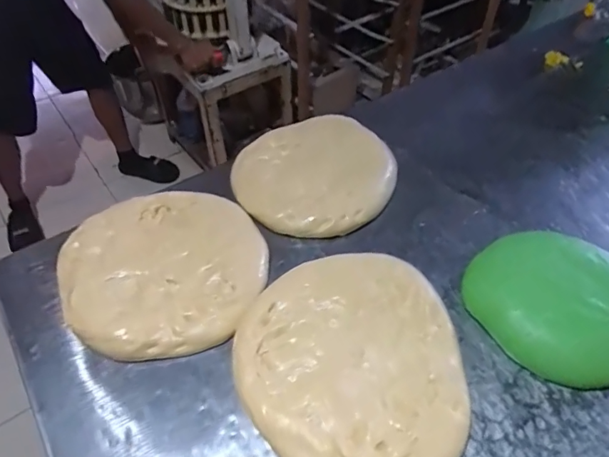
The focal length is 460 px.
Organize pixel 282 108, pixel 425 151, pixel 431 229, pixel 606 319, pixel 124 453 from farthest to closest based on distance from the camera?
pixel 282 108 > pixel 425 151 > pixel 431 229 > pixel 606 319 > pixel 124 453

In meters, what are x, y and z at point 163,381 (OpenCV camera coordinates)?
(-0.167, 0.181, 0.551)

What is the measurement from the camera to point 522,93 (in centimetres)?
96.5

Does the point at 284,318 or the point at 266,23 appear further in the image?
the point at 266,23

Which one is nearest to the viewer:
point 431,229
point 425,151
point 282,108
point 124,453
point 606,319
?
point 124,453

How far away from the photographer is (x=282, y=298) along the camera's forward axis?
0.593 meters

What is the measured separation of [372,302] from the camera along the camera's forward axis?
1.935 feet

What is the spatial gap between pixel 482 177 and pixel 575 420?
40.1 cm

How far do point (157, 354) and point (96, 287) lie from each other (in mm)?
131

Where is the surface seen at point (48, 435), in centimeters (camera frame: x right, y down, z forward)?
(-28.9, 23.4, 52.5)

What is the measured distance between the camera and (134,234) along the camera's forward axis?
0.669 meters

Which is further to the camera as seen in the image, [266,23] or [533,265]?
[266,23]

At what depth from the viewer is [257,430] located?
510mm

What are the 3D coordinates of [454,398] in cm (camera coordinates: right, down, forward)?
(16.6, 18.7, 51.3)

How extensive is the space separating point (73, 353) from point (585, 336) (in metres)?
0.617

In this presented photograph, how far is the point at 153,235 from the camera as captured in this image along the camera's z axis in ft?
2.205

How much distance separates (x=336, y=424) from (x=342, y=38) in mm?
2354

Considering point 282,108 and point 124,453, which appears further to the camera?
point 282,108

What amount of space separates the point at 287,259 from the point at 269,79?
128.9cm

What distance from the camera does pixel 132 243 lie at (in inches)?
25.78

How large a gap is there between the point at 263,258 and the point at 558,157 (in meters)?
0.558

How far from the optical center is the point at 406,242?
0.698m

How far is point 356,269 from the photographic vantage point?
2.025 ft
